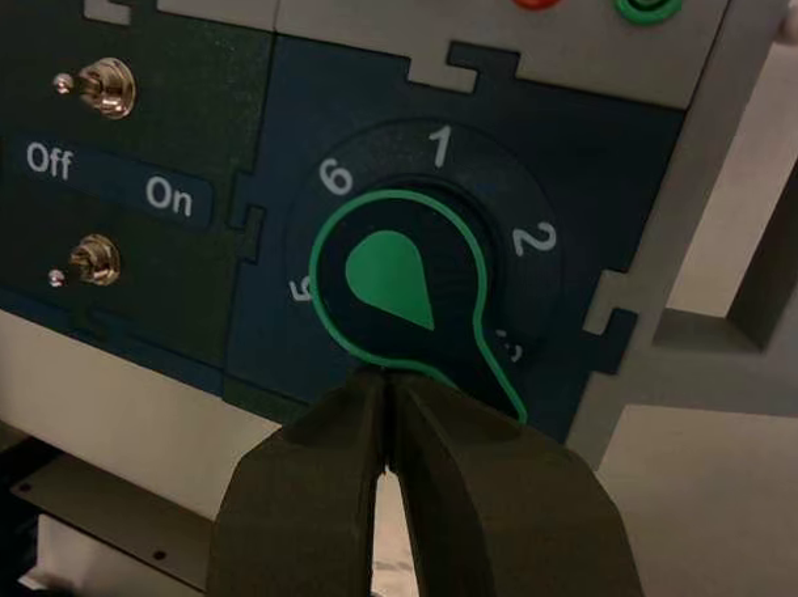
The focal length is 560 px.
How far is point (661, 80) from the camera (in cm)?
11.8
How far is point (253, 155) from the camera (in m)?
0.15
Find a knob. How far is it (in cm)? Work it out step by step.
Pixel: (108, 83)
Edge pixels: (88, 103), (111, 58)
Apparent size = √((111 − 88)² + (103 − 58)²) = 51 px
Actual size ≈ 1.5 cm
Depth = focal length × actual size / apparent size = 560 × 1.5 / 51 = 16.5 cm
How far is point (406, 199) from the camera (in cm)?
12.2
